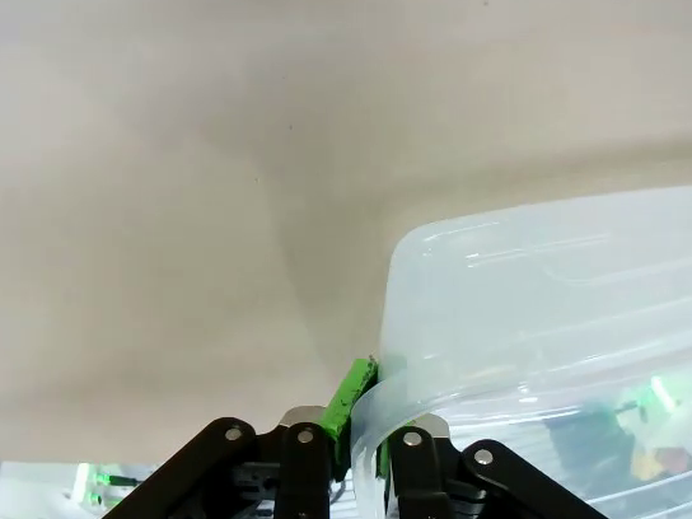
The image puts the surface at (104, 60) at a depth of 148 millimeters.
The distance of the surface at (104, 60) from the surface at (14, 42) is about 44 millimeters.
The surface at (347, 364) is at a depth of 245 millimeters.
The camera is separated from the surface at (321, 422) by 116 millimeters.
The depth of the surface at (366, 40) is 156 millimeters.
Along the camera's viewing axis, the surface at (560, 160) is 189 millimeters out.
